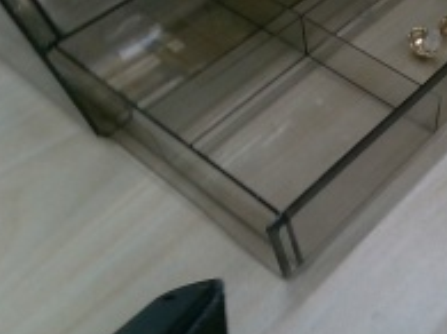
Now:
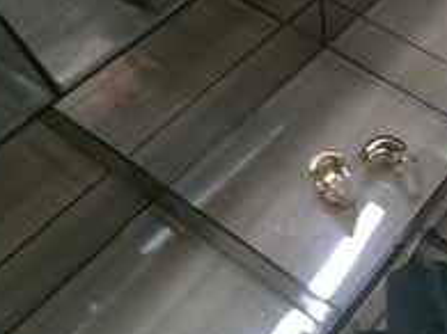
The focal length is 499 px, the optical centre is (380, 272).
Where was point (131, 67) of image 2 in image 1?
out of view
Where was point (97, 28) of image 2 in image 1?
out of view
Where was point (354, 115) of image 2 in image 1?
[435, 8]
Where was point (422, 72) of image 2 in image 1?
out of view
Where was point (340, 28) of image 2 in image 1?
out of view
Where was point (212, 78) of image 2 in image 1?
out of view
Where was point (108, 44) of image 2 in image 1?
out of view
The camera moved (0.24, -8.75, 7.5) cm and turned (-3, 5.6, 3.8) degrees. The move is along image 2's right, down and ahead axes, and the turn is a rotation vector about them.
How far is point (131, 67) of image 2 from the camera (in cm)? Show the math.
Same point in image 1: out of view, so can't triangulate
Depth by eye ≈ 15.3 cm
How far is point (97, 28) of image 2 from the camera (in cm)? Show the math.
Same point in image 1: out of view, so can't triangulate
Depth by eye ≈ 15.8 cm
